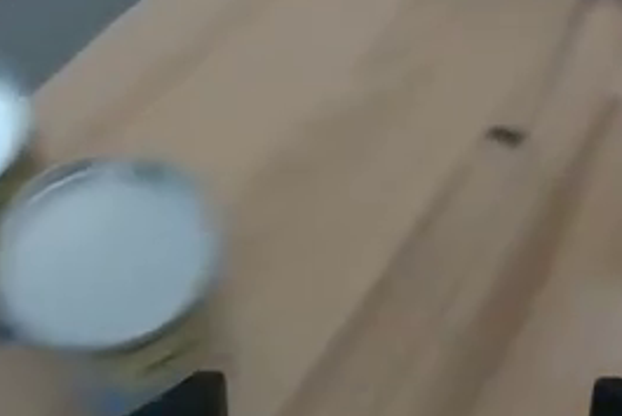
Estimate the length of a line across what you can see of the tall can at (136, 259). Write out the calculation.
Physical size ≈ 6.8 cm
Edge pixels: (17, 340), (208, 212)
Size in the image = √((208 − 17)² + (340 − 212)²) = 230 px
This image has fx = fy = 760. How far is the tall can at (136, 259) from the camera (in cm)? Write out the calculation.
Depth = focal length × physical size / size in the image = 760 × 6.8 / 230 = 22.5 cm
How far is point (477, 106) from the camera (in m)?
0.40
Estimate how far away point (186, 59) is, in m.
0.39
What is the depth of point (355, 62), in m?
0.40
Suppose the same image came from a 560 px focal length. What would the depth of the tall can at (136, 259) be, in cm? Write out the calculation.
Depth = focal length × physical size / size in the image = 560 × 6.8 / 230 = 16.6 cm
